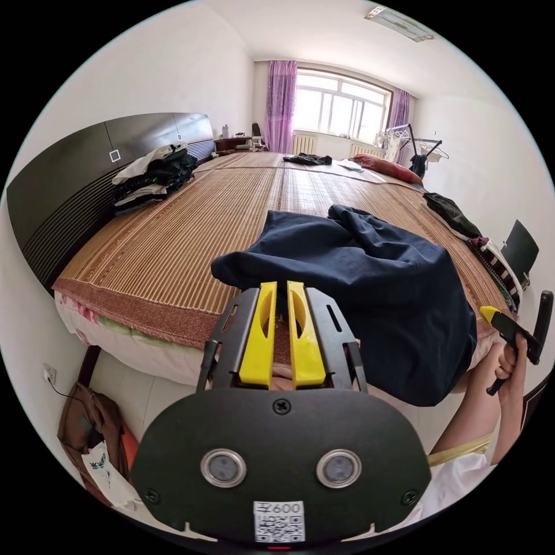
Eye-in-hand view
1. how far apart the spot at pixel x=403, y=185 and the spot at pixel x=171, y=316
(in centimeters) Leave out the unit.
168.6
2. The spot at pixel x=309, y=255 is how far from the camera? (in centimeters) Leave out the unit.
36.6
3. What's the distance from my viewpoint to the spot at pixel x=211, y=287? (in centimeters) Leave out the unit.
32.0
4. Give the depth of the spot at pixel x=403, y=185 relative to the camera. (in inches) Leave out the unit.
38.9
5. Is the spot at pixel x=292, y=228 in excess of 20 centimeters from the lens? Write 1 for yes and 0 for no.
1
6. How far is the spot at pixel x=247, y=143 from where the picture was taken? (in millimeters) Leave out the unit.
1955
